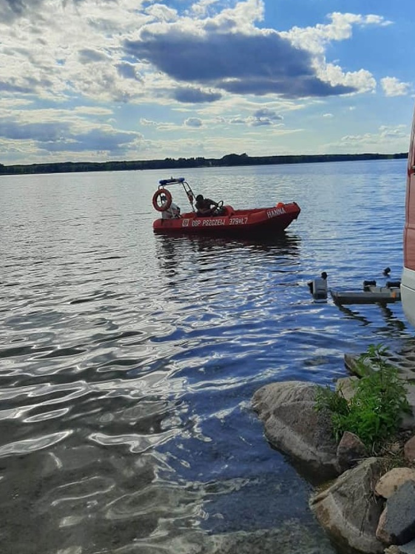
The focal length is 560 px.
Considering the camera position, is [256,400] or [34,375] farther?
[34,375]

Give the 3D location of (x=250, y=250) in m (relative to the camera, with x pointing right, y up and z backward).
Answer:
(1.46, 0.89, -18.81)

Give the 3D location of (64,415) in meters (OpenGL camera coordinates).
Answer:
(-1.53, -1.48, -6.08)

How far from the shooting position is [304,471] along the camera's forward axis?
4.63 metres

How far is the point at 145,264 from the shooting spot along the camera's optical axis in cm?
1682

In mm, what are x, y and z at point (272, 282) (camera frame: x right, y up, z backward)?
(1533, -134, -13166)

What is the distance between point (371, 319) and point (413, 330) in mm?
875

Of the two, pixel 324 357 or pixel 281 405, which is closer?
pixel 281 405

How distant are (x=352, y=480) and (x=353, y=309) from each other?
6544 mm

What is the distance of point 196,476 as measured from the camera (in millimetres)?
4703

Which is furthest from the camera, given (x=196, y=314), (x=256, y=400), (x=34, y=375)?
(x=196, y=314)

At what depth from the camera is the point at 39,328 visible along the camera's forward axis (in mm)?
9623

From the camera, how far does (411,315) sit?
4.91m

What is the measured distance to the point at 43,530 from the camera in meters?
4.04

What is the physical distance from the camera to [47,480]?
15.6ft

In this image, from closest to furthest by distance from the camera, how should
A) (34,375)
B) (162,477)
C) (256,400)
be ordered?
(162,477)
(256,400)
(34,375)

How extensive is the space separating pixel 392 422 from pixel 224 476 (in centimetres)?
145

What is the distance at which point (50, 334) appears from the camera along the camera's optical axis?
30.3 ft

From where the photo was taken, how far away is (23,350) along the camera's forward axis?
8.43 meters

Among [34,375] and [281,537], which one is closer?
[281,537]

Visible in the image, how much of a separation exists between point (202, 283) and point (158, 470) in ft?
29.0

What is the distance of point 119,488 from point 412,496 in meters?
2.28

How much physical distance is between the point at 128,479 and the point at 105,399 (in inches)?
72.5
